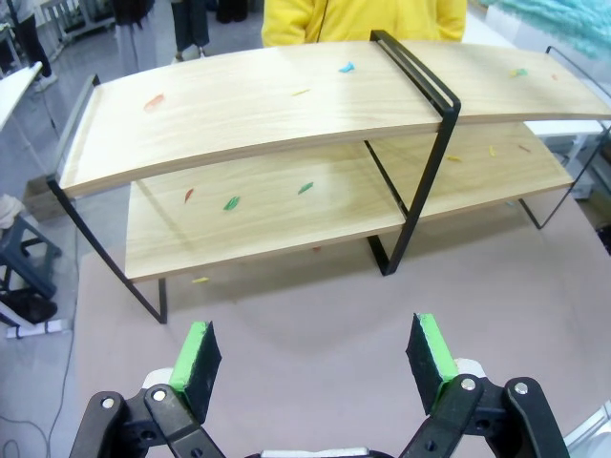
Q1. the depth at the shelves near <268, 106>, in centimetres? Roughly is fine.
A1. 34 cm from the camera.

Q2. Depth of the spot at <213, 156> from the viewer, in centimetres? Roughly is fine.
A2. Estimated at 30 cm.

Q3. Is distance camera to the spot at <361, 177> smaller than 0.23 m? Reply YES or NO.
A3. NO

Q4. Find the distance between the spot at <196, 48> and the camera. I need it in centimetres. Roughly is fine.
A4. The depth is 284 cm.

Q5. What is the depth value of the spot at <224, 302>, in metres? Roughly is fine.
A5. Close to 0.58 m.

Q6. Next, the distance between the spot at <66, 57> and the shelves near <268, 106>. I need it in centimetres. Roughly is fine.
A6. Around 465 cm.

